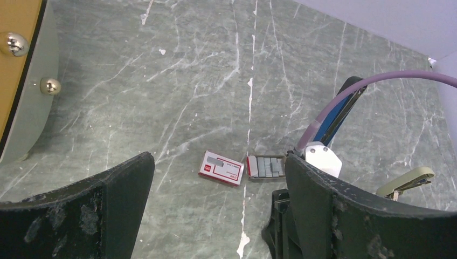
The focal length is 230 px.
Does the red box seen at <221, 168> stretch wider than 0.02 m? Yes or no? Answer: yes
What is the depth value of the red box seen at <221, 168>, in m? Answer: 0.375 m
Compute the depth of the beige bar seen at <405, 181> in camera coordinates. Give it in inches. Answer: 16.3 in
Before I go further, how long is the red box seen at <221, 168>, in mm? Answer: 69 mm
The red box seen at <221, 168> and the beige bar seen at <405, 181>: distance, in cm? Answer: 33.4 cm
